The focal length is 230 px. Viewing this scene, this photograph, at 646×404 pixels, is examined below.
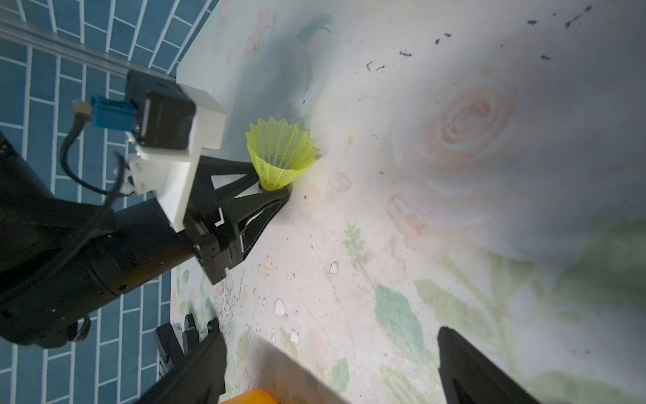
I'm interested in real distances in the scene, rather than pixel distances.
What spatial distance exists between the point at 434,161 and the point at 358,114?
2.97 inches

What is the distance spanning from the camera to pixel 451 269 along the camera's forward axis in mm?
140

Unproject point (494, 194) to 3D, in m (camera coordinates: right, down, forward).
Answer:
(0.095, -0.004, 0.127)

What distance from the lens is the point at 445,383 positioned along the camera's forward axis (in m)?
0.086

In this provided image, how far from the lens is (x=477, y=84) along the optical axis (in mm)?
136

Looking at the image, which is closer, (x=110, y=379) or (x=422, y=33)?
(x=422, y=33)

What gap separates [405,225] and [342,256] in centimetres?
6.3

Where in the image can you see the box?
[249, 399]

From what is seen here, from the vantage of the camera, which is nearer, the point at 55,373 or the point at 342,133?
the point at 342,133

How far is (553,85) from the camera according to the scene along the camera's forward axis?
113 millimetres

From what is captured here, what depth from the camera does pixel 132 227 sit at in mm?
171

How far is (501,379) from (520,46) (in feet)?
0.484

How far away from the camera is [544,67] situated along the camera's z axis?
0.116m

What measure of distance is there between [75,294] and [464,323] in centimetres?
25.2

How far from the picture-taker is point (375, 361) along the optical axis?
0.173 meters

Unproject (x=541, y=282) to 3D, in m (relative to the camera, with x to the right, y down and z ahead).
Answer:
(0.108, 0.037, 0.112)

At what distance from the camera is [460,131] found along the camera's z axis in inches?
5.54

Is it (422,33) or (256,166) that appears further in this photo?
(256,166)
